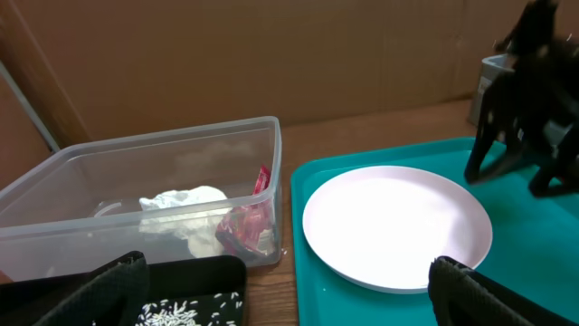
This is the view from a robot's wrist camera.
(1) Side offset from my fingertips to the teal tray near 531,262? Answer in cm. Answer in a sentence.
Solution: The off-center distance of the teal tray near 531,262 from the gripper centerline is 21.9 cm right.
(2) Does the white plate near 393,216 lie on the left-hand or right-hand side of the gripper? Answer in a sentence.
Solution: With the gripper as reference, the white plate near 393,216 sits to the right.
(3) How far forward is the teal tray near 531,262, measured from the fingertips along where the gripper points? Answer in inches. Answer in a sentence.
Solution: Looking down the gripper's axis, the fingertips are behind the teal tray near 531,262 by 5.0 in.
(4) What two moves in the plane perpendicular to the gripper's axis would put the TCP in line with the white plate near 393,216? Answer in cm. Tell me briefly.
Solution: Go 11.6 cm right and 12.8 cm down.
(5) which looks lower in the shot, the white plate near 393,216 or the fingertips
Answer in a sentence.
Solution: In the shot, the fingertips appear lower than the white plate near 393,216.
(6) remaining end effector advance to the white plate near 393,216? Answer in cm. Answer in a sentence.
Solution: To be level with the white plate near 393,216, the gripper must still advance 20.2 cm.
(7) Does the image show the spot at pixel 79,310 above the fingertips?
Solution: No.
